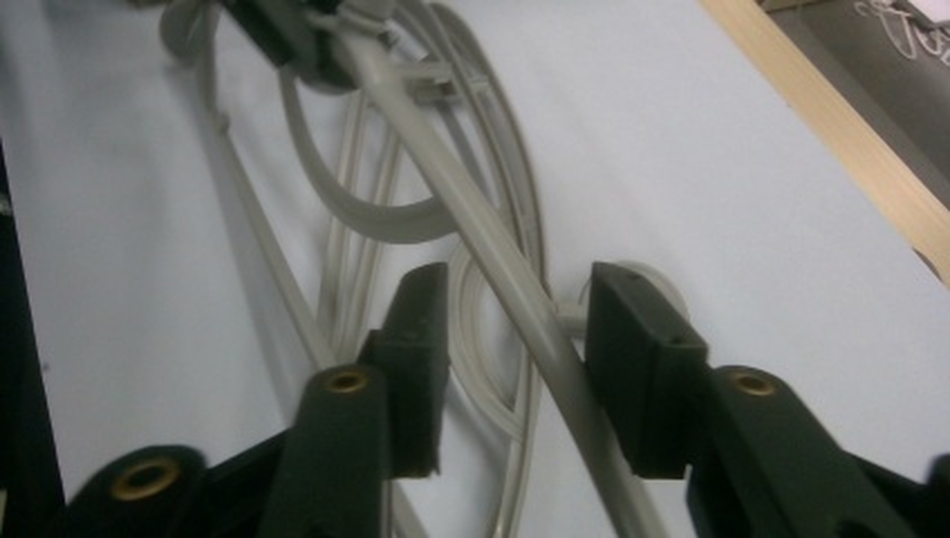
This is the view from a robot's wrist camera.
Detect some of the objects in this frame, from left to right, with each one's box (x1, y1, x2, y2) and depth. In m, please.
white cable: [316, 92, 367, 352]; 0.257 m
white cable: [336, 25, 663, 536]; 0.107 m
white cable: [338, 132, 401, 361]; 0.254 m
white cable: [399, 4, 544, 536]; 0.303 m
white cable: [448, 249, 522, 439]; 0.223 m

